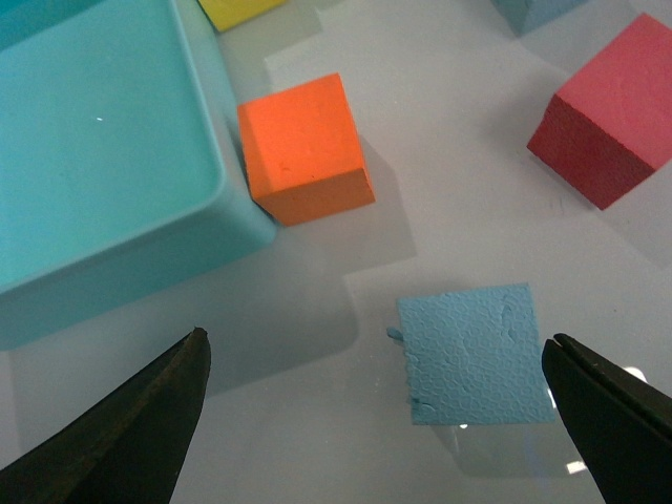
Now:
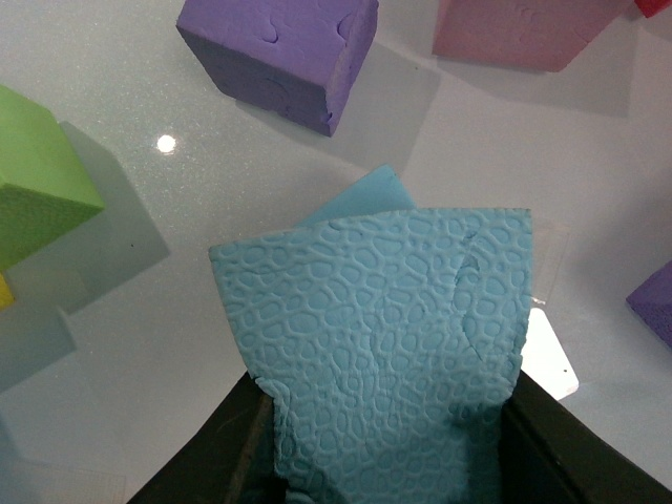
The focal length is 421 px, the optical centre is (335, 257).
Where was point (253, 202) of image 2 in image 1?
out of view
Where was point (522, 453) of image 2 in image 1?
on the gripper
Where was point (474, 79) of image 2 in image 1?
out of view
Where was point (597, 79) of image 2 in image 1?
out of view
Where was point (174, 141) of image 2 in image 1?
out of view
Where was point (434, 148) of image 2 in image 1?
out of view
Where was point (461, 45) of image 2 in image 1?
out of view
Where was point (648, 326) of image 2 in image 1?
out of view
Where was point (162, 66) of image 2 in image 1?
out of view
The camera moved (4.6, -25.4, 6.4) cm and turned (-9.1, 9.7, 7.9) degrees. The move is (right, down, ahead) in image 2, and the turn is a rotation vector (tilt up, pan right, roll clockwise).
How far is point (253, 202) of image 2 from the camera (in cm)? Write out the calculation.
Same point in image 1: out of view, so can't triangulate
Depth ≈ 20.7 cm
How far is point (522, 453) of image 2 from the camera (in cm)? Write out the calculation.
Same point in image 1: it moves with the camera, so can't triangulate
Depth ≈ 7.1 cm
